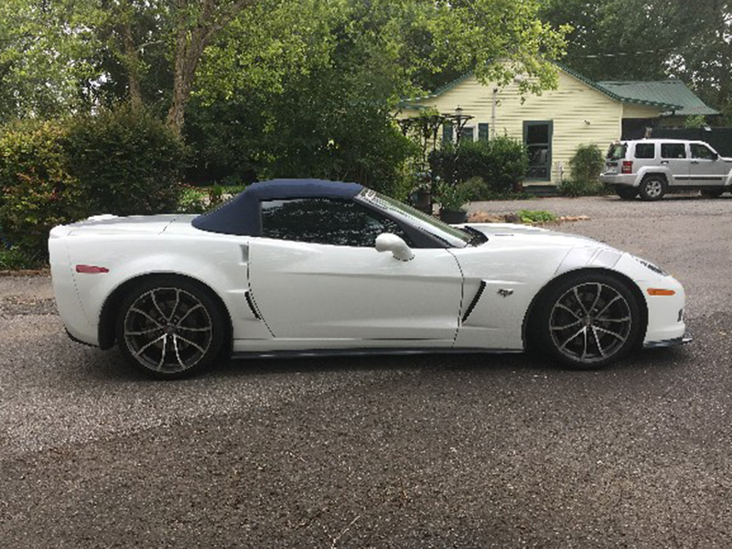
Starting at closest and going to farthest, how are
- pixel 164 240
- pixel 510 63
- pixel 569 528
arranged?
1. pixel 569 528
2. pixel 164 240
3. pixel 510 63

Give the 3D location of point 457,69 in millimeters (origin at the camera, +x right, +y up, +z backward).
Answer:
(2627, 5869, -19203)

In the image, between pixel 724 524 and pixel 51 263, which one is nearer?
pixel 724 524

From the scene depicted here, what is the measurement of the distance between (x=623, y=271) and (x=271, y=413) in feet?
8.23

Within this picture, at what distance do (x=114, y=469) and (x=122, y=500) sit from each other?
1.04ft

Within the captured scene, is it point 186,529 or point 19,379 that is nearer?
point 186,529

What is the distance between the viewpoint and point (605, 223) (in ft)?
47.5

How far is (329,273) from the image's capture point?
443 cm

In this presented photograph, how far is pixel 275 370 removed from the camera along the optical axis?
4.71 meters

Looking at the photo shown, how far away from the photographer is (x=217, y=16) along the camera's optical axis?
13.0m

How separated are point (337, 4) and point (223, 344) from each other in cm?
1478

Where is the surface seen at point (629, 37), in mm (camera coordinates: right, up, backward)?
(18092, 16274, -46062)

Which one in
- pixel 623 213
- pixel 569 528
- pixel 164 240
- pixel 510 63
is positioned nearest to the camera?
pixel 569 528

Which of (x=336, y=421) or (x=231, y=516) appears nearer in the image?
(x=231, y=516)

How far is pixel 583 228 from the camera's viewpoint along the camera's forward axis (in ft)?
44.9

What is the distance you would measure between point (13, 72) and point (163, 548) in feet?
80.5

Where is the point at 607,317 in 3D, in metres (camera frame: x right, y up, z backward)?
(1.63, -0.29, -4.55)

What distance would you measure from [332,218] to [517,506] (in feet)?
7.87

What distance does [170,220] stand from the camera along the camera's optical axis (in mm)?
5012

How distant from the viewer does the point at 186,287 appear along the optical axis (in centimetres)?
438

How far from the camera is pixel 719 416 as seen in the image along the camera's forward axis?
3764 mm

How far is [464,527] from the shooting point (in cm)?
271

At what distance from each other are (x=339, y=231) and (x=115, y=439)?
1.93 m
